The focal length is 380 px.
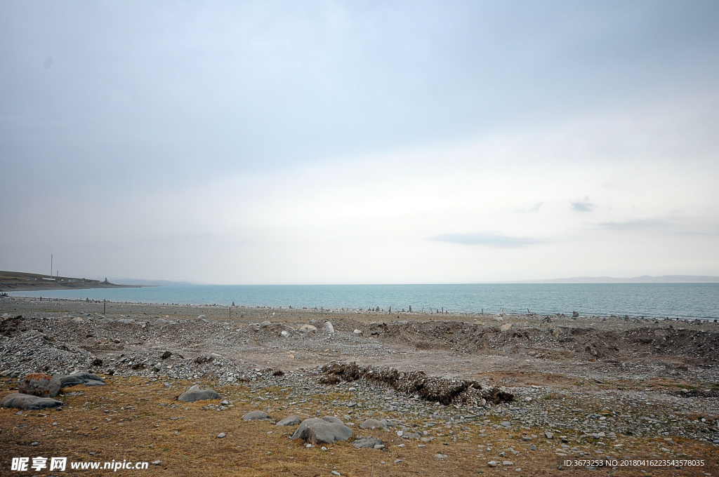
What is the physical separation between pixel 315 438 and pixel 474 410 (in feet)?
21.0

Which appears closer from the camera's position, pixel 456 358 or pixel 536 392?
pixel 536 392

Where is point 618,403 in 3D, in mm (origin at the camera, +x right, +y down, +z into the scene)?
(9513, 6079, 13891)

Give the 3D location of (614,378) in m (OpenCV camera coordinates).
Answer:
(12.97, 7.12, 19.20)

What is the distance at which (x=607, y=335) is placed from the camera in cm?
2867

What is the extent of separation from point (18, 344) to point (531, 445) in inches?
1050

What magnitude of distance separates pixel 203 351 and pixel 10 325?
1626 centimetres

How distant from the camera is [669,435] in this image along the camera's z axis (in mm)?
11328

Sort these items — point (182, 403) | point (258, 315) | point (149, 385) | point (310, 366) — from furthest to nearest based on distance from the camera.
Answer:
1. point (258, 315)
2. point (310, 366)
3. point (149, 385)
4. point (182, 403)

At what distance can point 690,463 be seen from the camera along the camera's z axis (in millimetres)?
9484

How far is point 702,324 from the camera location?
160ft

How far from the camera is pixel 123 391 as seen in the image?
16.7 meters

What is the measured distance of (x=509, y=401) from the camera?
14867 millimetres

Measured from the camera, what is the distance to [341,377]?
19.0 m

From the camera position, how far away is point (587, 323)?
50.6 meters

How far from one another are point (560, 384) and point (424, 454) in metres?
10.7

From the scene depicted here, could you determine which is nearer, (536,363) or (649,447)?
(649,447)

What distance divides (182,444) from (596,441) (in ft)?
39.3

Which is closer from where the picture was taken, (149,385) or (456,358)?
(149,385)

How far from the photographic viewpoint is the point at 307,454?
1017 cm

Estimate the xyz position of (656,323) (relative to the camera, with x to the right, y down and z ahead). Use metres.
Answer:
(39.35, 11.20, 50.00)

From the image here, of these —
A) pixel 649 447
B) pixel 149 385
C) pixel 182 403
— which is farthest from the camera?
pixel 149 385

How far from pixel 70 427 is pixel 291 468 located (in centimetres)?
773
